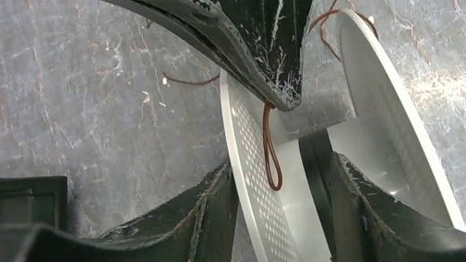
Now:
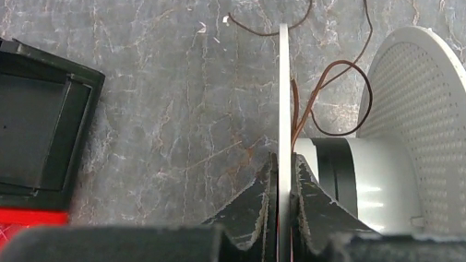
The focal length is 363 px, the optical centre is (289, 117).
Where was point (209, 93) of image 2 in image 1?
[170, 159]
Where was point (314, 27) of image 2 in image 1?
hidden
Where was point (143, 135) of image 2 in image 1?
[122, 219]
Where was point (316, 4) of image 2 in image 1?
hidden
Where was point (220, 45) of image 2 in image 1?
[167, 108]
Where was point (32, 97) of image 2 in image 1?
[16, 214]
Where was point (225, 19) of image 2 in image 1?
[165, 81]
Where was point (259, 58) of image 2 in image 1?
[207, 108]
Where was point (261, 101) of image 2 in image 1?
[221, 151]
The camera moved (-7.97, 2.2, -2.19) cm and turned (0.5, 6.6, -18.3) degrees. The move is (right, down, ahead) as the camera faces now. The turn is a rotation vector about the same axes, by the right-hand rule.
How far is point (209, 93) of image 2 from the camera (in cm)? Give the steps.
In image 1: (170, 159)
Lens distortion: small
Corrected for the turn = (170, 159) rotated by (-0.5, -6.6, 18.3) degrees = (114, 116)
Parallax in x = 114 - 209 = -95 px
Pixels from centre = 114 - 289 = -175 px
Depth = (focal length × move right - pixels from centre × move ahead) / parallax = (363 × (-7.97) - (-175) × (-2.19)) / (-95) = (-2893.11 - 383.25) / (-95) = -3276.36 / (-95) = 34.5 cm
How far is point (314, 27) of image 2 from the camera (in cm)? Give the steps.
In image 1: hidden, so can't triangulate
Estimated depth ≈ 35.9 cm
